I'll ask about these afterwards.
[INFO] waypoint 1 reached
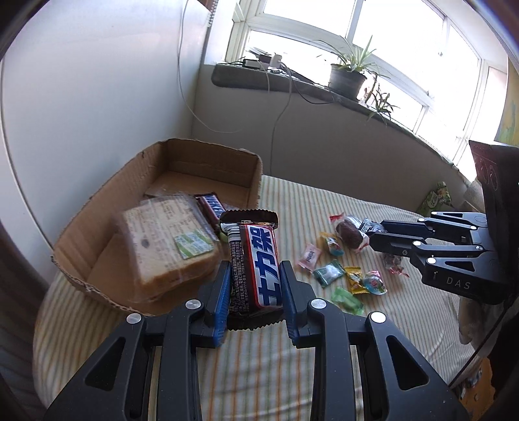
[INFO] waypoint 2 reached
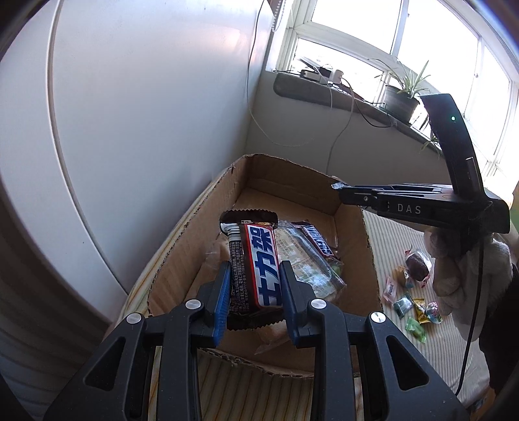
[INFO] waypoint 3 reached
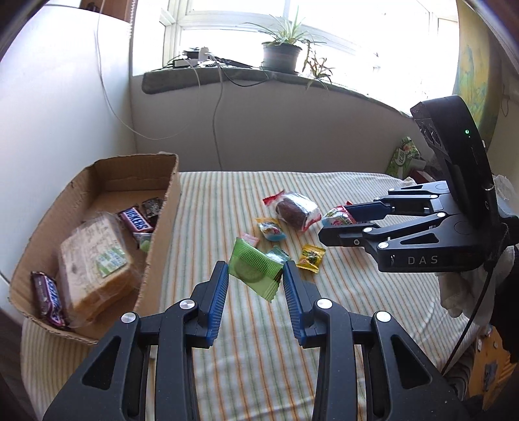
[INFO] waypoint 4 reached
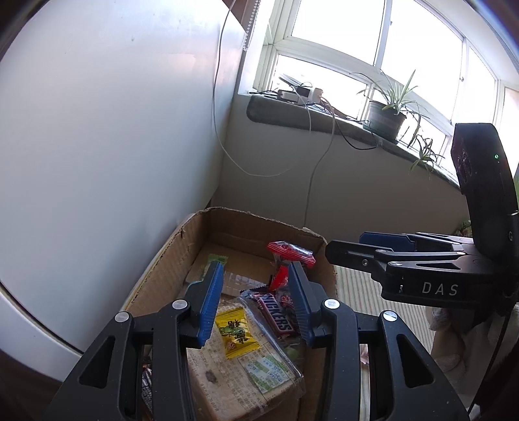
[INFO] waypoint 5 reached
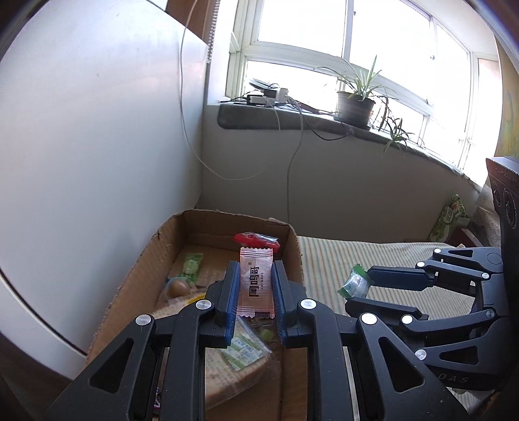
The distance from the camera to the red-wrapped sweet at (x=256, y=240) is 9.2 inches.
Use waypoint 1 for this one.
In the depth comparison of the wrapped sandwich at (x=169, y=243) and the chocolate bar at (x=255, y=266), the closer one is the chocolate bar.
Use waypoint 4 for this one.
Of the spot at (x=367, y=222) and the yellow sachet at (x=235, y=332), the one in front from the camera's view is the yellow sachet at (x=235, y=332).
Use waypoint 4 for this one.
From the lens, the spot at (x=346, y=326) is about 2.4 inches away.
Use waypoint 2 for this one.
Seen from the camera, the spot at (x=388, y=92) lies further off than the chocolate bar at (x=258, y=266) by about 15.2 inches.
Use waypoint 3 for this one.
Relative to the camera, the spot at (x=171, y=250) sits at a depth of 8.4 inches.
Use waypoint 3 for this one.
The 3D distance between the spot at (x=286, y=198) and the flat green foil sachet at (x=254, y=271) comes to 6.3 inches.
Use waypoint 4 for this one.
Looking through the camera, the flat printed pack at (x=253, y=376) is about 4.7 inches away.
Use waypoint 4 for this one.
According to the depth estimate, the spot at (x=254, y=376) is 4.7 inches from the camera.
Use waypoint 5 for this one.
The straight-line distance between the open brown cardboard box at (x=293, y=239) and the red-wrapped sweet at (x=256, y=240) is 2.0 inches.
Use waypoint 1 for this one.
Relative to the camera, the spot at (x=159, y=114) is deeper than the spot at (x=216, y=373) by 9.7 inches.
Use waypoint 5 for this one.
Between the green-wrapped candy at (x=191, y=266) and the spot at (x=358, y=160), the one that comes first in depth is the green-wrapped candy at (x=191, y=266).
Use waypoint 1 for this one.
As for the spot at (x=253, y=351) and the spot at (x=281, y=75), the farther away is the spot at (x=281, y=75).
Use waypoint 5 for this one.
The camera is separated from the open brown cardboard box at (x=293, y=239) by 9.8 inches.
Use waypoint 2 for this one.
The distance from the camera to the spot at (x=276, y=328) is 5.1 inches.
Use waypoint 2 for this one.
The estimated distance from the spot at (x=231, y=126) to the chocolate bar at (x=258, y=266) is 15.2 inches.
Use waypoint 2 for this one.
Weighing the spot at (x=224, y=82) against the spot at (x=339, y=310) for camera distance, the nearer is the spot at (x=339, y=310).
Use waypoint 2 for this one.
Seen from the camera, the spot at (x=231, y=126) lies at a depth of 16.4 inches.
